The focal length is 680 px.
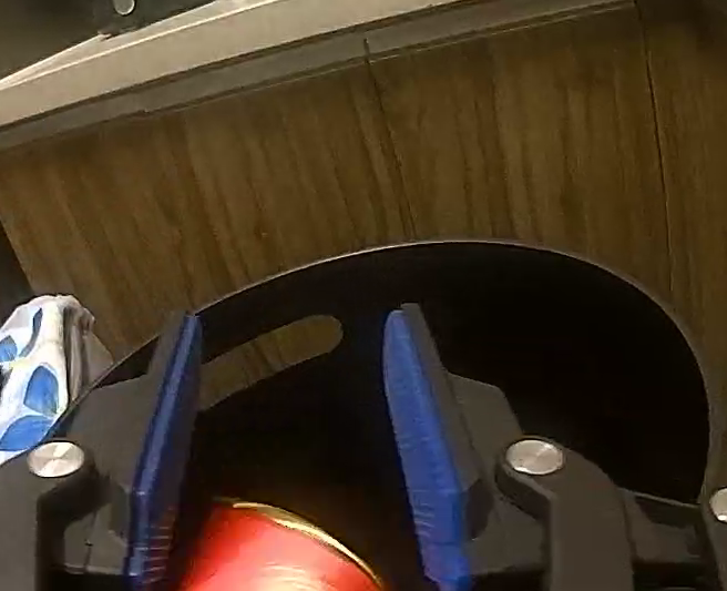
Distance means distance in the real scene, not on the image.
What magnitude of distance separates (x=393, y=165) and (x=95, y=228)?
16.99 inches

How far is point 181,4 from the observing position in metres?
1.025

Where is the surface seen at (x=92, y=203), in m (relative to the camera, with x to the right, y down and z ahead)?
(-0.368, -0.118, 0.876)

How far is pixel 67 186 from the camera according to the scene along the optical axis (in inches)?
34.20

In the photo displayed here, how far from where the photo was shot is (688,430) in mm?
182

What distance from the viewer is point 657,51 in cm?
63.4

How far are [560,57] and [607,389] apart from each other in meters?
0.514

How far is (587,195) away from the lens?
741mm

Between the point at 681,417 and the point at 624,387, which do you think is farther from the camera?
the point at 624,387

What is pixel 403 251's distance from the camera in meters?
0.293

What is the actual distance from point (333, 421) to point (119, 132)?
61.9cm

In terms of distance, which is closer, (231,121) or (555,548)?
(555,548)

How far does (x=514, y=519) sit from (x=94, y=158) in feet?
2.835

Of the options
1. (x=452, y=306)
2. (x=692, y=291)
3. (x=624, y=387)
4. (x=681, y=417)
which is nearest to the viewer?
(x=681, y=417)

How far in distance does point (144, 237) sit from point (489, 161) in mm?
464

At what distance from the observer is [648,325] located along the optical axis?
214mm

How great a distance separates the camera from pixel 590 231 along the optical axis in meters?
0.764

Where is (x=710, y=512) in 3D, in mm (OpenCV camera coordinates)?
(46, 31, 80)

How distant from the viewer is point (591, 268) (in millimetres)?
239

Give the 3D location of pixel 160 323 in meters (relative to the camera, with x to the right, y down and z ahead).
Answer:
(-0.292, 0.045, 0.965)

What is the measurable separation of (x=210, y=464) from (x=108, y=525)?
238 millimetres

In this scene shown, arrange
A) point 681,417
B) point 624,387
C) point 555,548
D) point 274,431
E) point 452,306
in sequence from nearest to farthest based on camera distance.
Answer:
point 555,548
point 681,417
point 624,387
point 452,306
point 274,431

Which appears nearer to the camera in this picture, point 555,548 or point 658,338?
point 555,548
